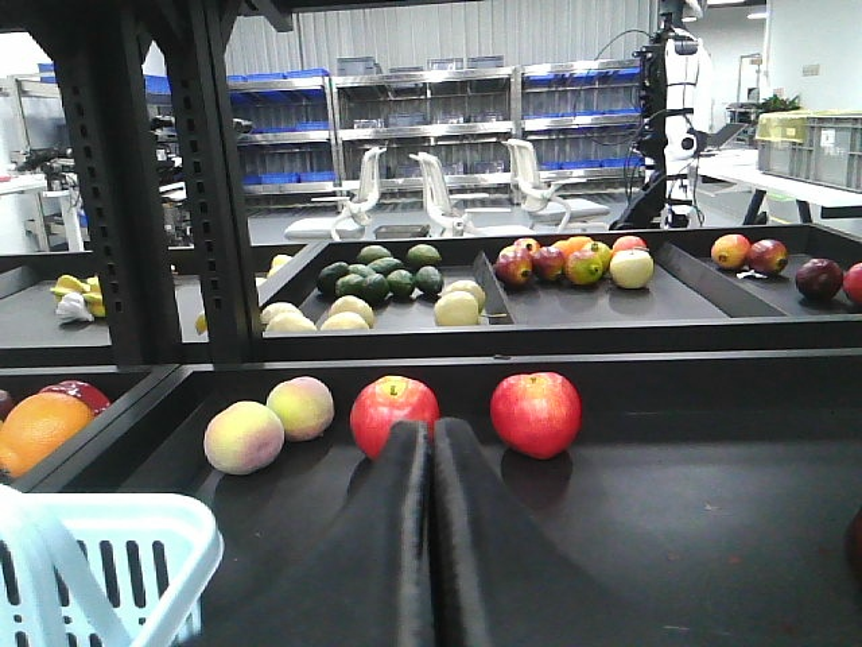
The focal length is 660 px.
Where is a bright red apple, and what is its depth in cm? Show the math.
Position in the image: (768, 255)
Edge pixels: (767, 239), (767, 275)
Span in pixels = 275 − 239 = 36 px
Real span ≈ 7.4 cm
Distance = focal length × real span / span in pixels = 660 × 7.4 / 36 = 135.7 cm
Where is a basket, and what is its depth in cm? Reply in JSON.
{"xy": [132, 558], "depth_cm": 41.0}
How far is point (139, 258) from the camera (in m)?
0.89
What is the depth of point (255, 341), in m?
0.92
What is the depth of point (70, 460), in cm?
64.4
